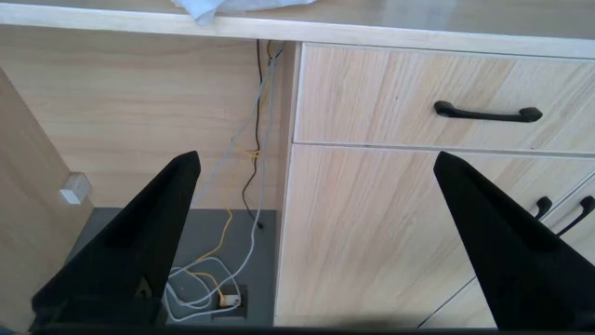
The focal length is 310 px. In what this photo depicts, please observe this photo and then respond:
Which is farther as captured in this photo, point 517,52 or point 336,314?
point 336,314

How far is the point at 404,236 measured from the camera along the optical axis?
548 mm

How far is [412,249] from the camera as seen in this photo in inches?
23.06

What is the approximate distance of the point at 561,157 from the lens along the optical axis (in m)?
0.414

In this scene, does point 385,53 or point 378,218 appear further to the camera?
point 378,218

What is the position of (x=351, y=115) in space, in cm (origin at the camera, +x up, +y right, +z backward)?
(6.6, 5.8, -34.5)

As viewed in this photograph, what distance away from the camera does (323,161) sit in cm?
39.6

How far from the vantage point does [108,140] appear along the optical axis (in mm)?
982

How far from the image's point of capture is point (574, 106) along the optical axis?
35.1 cm

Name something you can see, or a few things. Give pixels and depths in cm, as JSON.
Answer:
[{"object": "cabinet doors", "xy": [373, 232], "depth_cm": 53.2}, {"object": "drawer handle", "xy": [487, 113], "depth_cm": 33.5}]

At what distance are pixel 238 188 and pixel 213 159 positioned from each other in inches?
6.32

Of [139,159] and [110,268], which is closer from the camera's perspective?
[110,268]

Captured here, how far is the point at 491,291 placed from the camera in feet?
0.316

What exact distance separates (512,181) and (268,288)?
2.744 ft

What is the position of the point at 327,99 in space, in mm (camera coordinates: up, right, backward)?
(81, 29, -327)

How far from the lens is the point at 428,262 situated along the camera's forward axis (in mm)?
631

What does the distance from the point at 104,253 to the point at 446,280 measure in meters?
0.760

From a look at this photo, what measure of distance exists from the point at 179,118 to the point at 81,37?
0.985 feet
